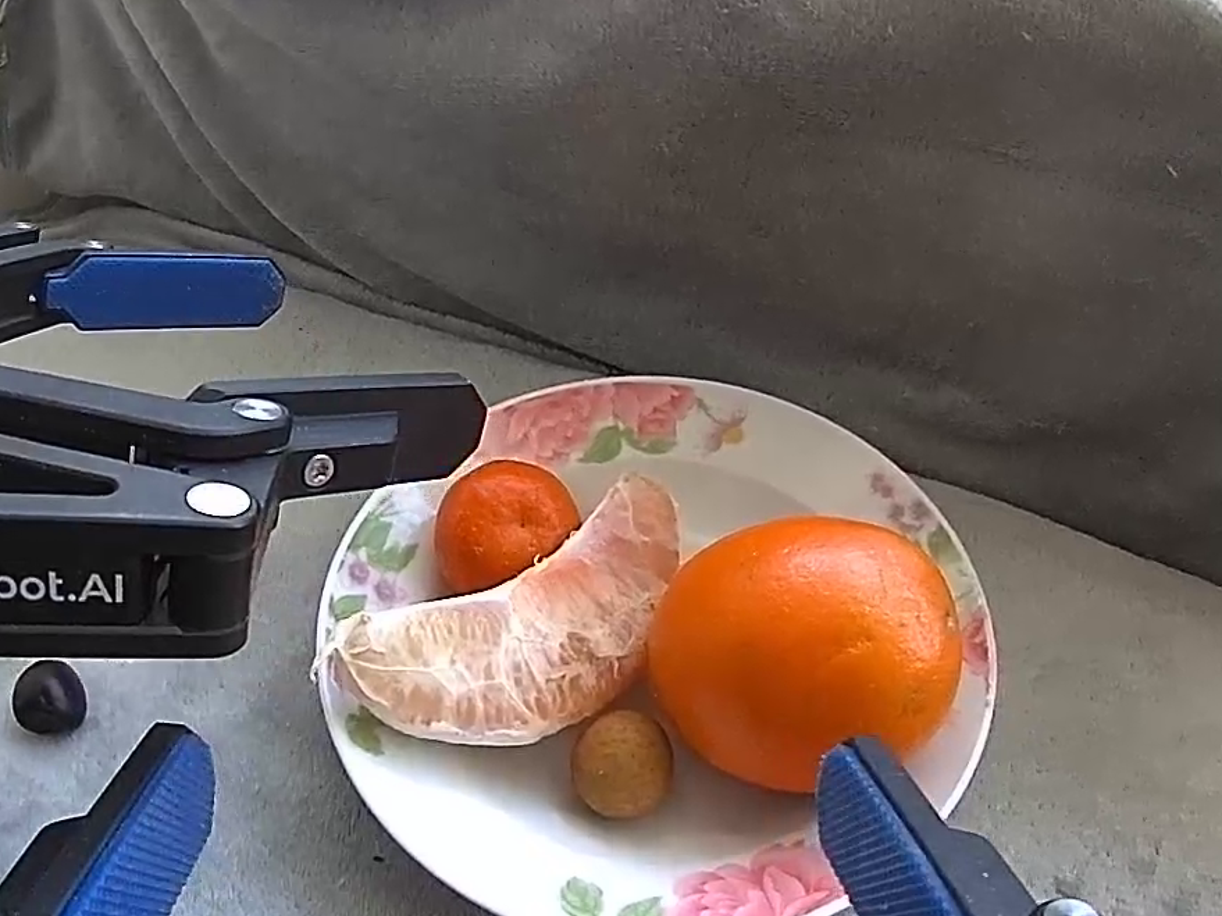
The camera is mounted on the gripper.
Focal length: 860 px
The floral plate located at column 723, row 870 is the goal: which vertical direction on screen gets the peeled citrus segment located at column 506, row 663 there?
down

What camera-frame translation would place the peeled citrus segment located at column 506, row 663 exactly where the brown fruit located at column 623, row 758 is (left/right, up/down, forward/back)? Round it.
right 3cm / down 2cm / back 1cm

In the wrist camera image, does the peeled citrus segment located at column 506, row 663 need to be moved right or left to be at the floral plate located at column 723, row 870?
right

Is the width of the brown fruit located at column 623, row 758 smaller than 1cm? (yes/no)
no

